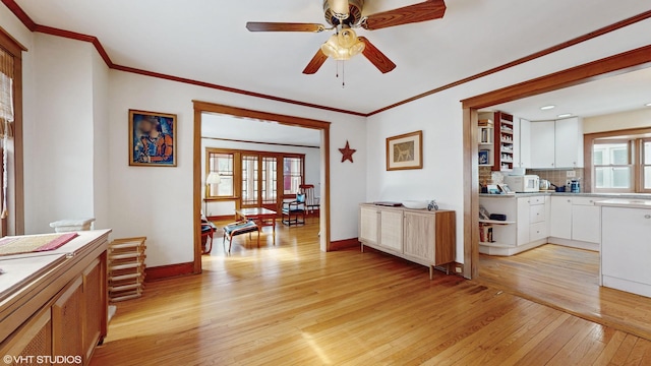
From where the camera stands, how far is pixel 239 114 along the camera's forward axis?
3604mm

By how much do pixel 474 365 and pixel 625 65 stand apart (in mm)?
2603

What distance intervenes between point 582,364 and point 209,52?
3912mm

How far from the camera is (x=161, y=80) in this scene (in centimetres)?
311

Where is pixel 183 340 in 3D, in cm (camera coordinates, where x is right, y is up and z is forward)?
(-108, -120, 194)

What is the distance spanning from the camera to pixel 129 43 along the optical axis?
2.39 metres

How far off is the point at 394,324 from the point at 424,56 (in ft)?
8.45

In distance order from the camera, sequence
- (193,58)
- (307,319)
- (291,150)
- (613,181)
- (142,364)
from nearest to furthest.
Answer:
(142,364), (307,319), (193,58), (613,181), (291,150)

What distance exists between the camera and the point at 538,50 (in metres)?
2.46

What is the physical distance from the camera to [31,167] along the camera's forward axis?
2082mm

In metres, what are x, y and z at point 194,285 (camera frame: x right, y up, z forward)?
(-1.52, -1.19, 2.95)

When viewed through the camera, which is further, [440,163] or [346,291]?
[440,163]

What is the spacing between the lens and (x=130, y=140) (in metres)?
2.94

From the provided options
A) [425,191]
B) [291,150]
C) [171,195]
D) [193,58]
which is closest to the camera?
[193,58]

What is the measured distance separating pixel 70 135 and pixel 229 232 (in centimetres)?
259

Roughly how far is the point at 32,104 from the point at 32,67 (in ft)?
1.02

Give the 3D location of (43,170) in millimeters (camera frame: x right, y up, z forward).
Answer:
(-2386, 107, 2146)

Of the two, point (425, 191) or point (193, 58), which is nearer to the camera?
point (193, 58)

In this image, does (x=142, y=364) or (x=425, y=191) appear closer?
(x=142, y=364)

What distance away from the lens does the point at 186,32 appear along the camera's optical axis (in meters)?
2.20

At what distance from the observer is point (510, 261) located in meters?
3.79

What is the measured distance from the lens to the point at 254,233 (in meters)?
5.96

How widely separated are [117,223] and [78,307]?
184cm
